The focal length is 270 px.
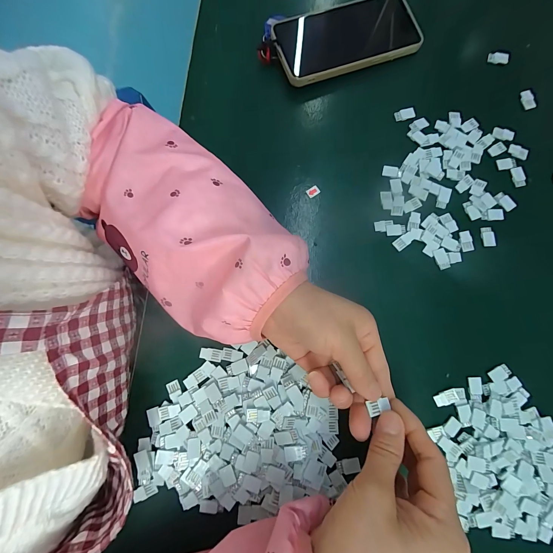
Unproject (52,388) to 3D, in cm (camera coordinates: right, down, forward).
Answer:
(-15.0, 7.5, 18.2)

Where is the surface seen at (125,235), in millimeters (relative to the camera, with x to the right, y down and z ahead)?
(-115, -32, 208)

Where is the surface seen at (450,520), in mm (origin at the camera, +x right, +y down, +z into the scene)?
(100, 141, 157)

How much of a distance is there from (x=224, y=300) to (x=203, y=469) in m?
0.160

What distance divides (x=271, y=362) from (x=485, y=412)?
0.202 meters

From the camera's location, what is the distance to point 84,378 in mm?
193

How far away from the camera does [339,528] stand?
0.528 feet

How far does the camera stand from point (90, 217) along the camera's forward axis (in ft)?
0.878

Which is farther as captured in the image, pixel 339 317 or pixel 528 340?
pixel 528 340

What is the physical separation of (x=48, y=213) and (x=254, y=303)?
14.8 centimetres

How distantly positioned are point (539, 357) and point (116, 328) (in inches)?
15.73

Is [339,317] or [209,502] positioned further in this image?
[209,502]

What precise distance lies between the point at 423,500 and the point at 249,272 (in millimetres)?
179

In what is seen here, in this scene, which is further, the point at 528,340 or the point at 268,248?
the point at 528,340

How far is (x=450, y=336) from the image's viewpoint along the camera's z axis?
275 millimetres

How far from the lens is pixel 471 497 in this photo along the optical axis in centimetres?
23.8

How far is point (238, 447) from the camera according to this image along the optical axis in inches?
9.56

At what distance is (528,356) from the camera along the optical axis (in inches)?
10.47

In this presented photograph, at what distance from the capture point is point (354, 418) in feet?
0.693

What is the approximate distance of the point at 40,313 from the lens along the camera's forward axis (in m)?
0.161

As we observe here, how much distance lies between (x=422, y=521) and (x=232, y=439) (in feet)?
0.495
